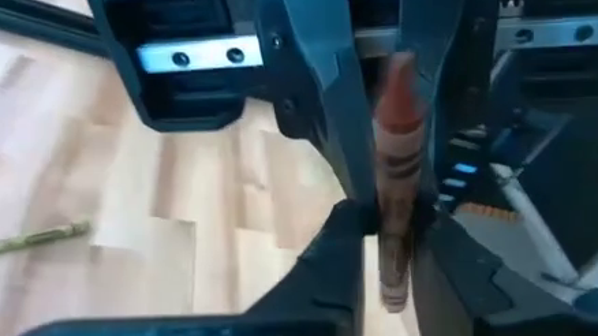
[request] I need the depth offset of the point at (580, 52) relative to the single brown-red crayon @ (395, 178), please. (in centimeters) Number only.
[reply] 6.1
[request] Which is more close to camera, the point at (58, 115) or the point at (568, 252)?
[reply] point at (58, 115)
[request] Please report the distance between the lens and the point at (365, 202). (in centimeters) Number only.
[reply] 10.2
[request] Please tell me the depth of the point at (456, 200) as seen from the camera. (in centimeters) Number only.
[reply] 92.2
